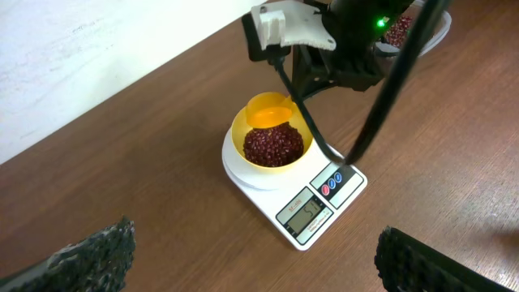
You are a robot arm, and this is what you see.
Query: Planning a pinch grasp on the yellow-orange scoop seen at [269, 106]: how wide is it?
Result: 6.3 cm, roughly.
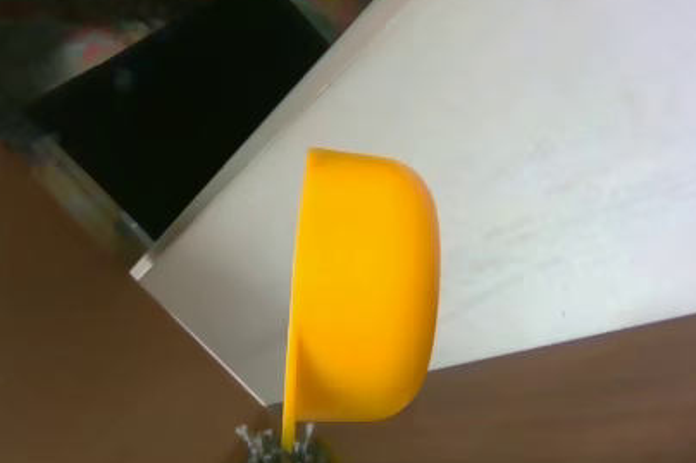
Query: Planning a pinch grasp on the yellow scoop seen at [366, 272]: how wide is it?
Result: 2.9 cm, roughly.
